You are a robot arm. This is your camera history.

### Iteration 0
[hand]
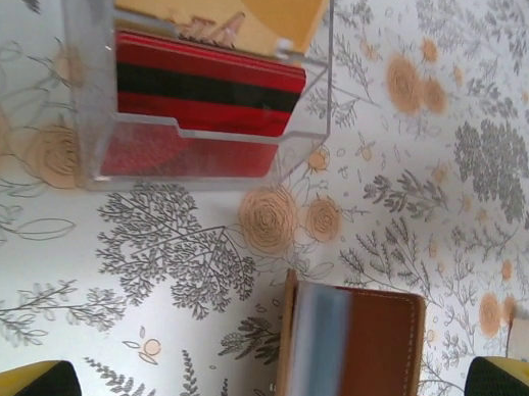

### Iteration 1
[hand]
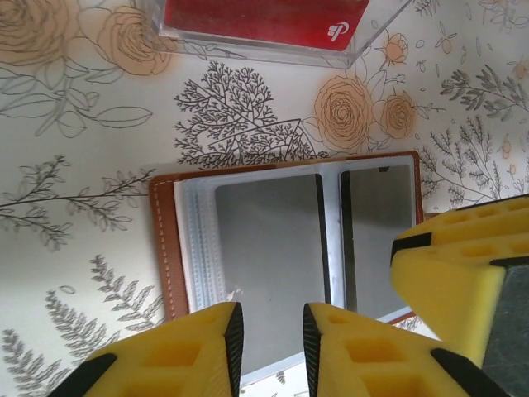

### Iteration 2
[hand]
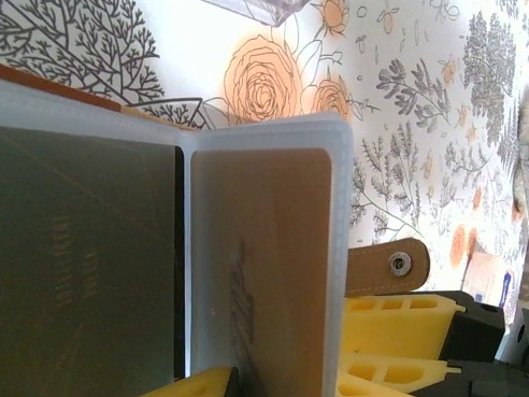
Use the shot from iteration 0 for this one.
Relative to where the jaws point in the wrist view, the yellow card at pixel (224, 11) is 8.2 cm up.
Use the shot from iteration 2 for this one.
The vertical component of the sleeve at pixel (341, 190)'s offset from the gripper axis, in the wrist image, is 5.1 cm up.
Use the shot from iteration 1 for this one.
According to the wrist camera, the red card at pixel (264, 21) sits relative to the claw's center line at 8.0 cm up.
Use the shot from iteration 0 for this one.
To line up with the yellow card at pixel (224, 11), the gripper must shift left.
